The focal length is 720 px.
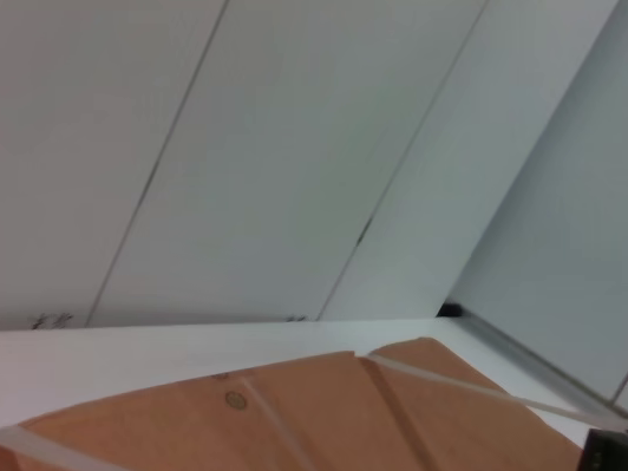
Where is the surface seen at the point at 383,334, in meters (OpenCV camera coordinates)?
(0.110, 0.158, 1.147)

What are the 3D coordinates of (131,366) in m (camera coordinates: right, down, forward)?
(-0.185, 0.133, 0.737)

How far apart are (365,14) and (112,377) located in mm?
489

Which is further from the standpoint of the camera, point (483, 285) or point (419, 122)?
point (483, 285)

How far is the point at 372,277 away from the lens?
113.1 centimetres

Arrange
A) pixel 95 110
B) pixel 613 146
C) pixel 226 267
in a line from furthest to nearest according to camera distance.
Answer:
1. pixel 613 146
2. pixel 226 267
3. pixel 95 110

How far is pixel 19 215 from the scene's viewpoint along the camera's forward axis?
0.673 meters

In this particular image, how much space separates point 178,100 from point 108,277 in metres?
0.210

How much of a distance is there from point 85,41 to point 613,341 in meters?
0.947

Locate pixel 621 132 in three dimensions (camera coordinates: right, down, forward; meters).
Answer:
(0.508, -0.170, 1.196)

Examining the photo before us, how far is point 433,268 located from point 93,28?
2.549 ft

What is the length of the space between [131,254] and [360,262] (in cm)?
40.4

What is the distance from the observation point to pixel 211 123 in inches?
30.18

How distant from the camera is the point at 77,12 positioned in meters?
0.614

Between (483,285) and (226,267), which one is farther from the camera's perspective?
(483,285)

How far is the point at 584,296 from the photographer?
4.007 ft

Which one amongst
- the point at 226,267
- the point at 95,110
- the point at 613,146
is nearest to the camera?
the point at 95,110

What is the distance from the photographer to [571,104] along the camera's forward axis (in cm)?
126.0

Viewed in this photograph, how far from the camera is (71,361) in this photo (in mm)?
700

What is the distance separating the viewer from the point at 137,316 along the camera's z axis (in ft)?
2.756

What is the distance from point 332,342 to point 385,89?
14.25 inches

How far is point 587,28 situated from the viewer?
1190mm

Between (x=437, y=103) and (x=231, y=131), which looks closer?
(x=231, y=131)
